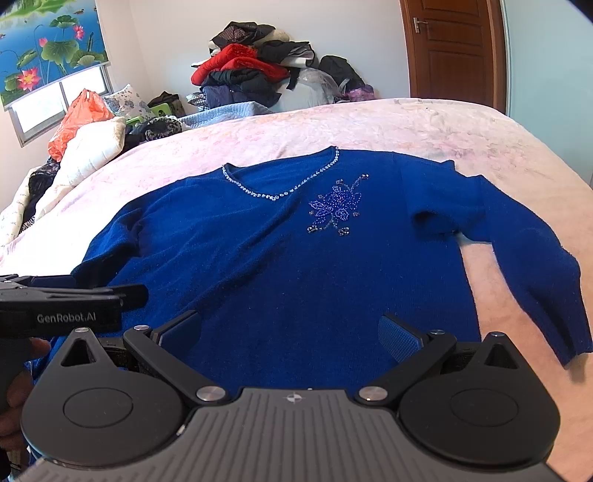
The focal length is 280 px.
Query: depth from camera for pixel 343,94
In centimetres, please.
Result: 184.5 centimeters
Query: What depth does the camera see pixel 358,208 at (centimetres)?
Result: 29.4 centimeters
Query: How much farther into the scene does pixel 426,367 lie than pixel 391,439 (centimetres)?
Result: 2.5 centimeters
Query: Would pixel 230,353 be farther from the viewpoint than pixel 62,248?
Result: no
